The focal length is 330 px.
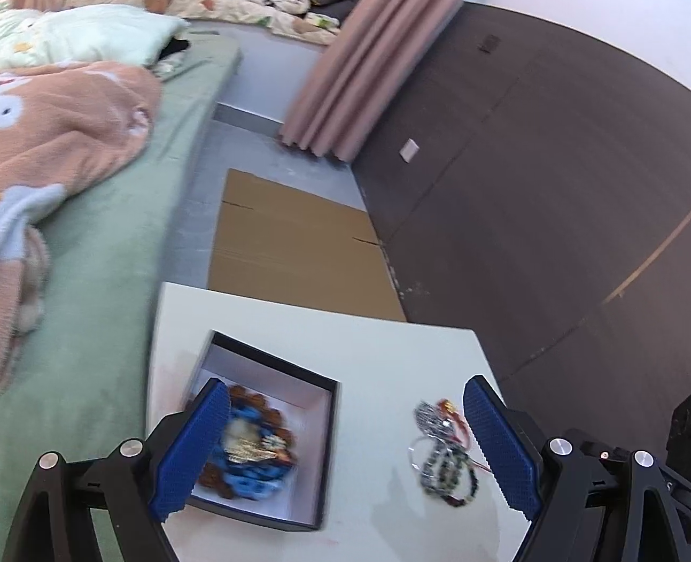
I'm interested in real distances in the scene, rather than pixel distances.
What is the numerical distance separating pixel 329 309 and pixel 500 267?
54.0 centimetres

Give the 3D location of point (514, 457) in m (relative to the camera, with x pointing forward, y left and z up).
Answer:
(0.068, -0.044, -0.046)

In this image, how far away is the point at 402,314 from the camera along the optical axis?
3.936 ft

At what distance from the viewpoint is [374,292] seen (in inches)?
47.30

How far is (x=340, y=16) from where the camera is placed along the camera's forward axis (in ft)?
4.259

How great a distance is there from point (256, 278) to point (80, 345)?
76.8 centimetres

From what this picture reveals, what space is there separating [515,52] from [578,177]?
625 mm

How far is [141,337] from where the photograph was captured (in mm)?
249

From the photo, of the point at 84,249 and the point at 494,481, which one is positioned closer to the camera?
the point at 84,249

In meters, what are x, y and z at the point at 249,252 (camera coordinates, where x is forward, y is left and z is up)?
(1.025, 0.307, 0.094)

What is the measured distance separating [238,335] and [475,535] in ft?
1.099

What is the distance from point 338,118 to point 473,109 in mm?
687

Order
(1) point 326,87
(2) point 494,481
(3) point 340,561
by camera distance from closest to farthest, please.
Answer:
(3) point 340,561, (2) point 494,481, (1) point 326,87

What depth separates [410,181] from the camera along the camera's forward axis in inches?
52.54

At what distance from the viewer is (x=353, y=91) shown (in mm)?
1386

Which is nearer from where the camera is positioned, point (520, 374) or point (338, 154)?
point (520, 374)

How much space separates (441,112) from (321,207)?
2.212 feet

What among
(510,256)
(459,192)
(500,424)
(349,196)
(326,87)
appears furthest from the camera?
(349,196)

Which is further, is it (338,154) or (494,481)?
(338,154)

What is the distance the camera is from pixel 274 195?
50.88 inches

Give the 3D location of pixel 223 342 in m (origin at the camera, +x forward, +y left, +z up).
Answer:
(0.223, 0.088, -0.044)

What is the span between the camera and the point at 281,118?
159.8 cm

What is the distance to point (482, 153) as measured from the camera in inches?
39.73
